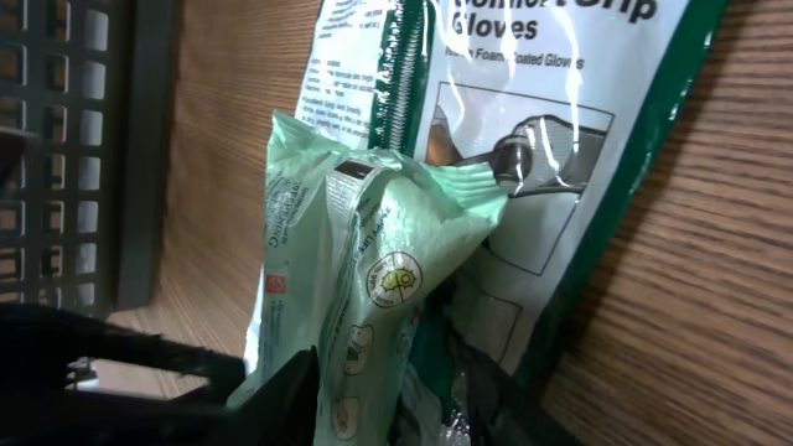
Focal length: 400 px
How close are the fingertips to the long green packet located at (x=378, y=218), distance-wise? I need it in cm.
I estimate 3.6 centimeters.
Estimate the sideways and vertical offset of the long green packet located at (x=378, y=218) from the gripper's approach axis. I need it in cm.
Move 0.3 centimeters to the left and 3.5 centimeters up.
